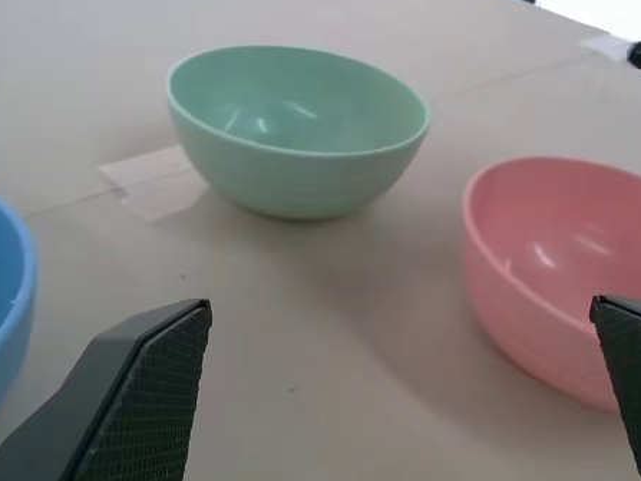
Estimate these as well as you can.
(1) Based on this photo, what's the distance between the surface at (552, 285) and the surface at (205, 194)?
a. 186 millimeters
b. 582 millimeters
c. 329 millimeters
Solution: a
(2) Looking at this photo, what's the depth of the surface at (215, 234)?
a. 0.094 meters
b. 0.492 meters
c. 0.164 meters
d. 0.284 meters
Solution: d
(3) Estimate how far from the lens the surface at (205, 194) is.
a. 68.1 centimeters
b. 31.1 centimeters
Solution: b
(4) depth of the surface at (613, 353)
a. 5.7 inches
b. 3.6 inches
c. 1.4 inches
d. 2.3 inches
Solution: b
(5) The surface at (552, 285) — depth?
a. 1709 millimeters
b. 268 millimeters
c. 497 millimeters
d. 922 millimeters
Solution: b
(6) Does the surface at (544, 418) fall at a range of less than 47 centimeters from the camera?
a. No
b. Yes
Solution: b
